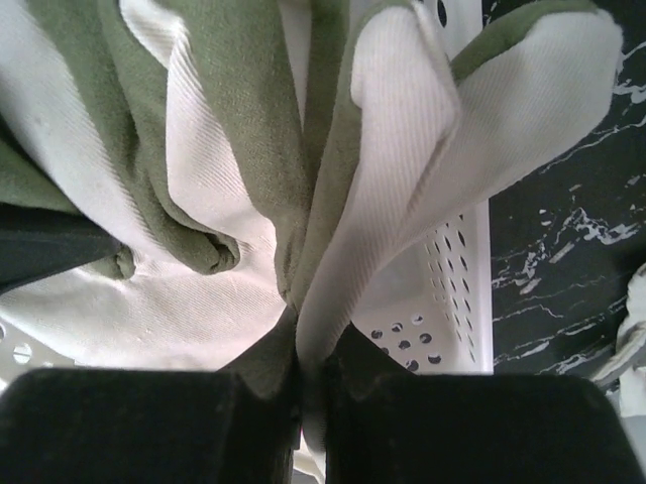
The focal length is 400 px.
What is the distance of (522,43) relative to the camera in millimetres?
70

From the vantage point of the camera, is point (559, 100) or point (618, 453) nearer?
point (618, 453)

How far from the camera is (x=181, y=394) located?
0.032 metres

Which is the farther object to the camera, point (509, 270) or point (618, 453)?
point (509, 270)

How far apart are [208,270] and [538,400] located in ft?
0.334

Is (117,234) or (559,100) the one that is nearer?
(559,100)

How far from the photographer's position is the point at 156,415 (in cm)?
3.1

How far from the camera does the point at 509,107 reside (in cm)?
7.2

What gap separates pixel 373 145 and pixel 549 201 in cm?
24.0

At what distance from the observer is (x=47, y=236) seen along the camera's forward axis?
9.2cm

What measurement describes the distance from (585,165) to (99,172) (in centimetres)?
27.0

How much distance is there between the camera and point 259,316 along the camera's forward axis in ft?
0.504

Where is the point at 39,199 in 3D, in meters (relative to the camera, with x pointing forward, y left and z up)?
(0.091, 0.066, 0.011)

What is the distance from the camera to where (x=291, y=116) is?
81mm

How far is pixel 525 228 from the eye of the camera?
0.882 feet

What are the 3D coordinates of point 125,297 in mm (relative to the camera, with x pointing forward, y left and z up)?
(143, 72, -19)

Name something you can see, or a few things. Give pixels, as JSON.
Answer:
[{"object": "storage basket", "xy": [454, 273]}]

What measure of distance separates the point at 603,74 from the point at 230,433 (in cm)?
8.4
